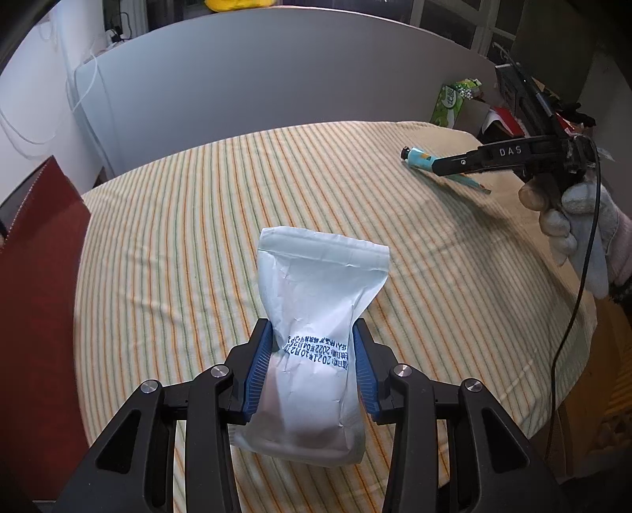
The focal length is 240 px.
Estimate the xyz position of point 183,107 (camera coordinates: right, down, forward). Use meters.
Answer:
(-0.323, -0.391, 0.457)

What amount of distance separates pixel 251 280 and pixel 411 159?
21.5cm

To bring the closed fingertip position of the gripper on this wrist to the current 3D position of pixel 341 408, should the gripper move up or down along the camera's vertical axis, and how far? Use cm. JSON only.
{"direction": "down", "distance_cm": 2.9}

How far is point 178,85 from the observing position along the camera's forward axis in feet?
1.326

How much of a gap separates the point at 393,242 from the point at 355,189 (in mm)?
67

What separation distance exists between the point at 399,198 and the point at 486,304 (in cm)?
13.0

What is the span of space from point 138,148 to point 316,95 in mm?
522

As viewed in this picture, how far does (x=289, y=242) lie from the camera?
0.122m

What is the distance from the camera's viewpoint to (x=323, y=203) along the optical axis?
0.692 feet

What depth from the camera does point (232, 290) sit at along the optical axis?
0.539 ft

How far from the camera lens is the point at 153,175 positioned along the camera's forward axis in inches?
9.19

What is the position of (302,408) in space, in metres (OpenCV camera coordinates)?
(-0.004, 0.061, 0.089)

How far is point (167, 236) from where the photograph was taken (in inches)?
7.34

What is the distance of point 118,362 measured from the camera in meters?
0.126

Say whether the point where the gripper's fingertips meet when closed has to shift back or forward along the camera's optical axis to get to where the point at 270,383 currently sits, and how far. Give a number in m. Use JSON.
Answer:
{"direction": "back", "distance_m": 0.037}

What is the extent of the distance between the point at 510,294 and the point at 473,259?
53 mm

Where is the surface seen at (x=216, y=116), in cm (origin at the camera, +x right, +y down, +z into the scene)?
(-25.0, -38.4, 52.0)

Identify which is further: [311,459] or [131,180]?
[131,180]

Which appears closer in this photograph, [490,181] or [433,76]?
[490,181]

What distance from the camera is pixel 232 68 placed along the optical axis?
1.397 feet

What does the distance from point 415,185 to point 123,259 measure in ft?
0.979

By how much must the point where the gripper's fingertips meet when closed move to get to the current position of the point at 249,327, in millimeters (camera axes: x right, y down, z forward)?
(-40, 8, 20)

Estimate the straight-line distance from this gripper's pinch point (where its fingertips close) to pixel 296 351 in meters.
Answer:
0.031

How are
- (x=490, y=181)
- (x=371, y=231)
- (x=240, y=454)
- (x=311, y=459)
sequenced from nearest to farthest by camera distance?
(x=311, y=459) → (x=240, y=454) → (x=371, y=231) → (x=490, y=181)

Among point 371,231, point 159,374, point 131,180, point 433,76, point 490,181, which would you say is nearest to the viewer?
point 159,374

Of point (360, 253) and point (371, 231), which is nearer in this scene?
point (360, 253)

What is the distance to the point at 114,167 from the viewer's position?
1.593 ft
